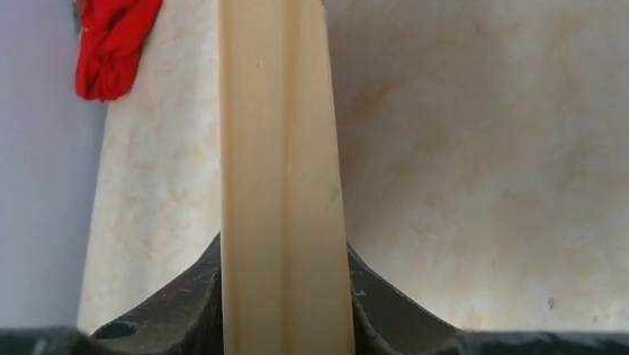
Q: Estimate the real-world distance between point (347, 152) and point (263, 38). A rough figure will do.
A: approx. 0.36 metres
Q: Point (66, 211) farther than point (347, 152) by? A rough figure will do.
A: approx. 0.39 metres
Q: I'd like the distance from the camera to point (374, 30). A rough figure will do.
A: approx. 0.45 metres
